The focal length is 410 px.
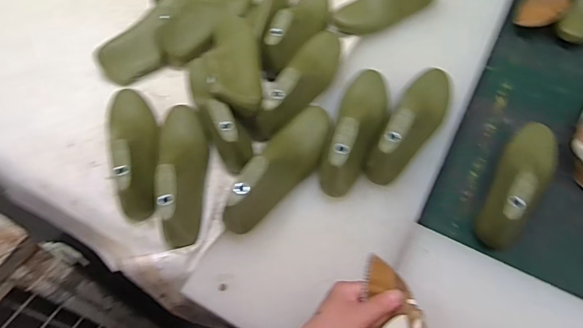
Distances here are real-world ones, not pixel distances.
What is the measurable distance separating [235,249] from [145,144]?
214mm

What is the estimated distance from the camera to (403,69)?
82.3 centimetres

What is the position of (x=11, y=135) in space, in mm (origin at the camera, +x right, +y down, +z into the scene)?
(-491, -51, 706)

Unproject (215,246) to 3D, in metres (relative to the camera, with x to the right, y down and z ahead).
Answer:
(-0.110, 0.119, 0.586)

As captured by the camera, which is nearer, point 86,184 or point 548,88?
point 86,184

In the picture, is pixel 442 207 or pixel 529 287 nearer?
pixel 529 287

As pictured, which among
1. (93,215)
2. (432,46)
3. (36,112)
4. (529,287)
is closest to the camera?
(529,287)

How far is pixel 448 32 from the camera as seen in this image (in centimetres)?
81.3

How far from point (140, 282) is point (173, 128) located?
9.71 inches

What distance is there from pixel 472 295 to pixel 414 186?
168 millimetres

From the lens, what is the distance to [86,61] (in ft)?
2.688

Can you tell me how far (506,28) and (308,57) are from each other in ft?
1.500

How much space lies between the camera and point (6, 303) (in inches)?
20.85

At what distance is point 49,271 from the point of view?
54.8cm

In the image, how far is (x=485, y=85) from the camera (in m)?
0.790

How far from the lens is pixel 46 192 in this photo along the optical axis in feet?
2.118

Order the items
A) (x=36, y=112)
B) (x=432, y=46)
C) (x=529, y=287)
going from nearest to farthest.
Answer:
1. (x=529, y=287)
2. (x=36, y=112)
3. (x=432, y=46)

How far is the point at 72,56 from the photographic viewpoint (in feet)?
2.737

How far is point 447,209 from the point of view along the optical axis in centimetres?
65.3

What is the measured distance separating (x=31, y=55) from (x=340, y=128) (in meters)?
0.682

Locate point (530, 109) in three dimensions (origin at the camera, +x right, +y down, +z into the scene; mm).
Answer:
(439, -101, 758)

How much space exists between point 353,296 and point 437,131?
34.6cm
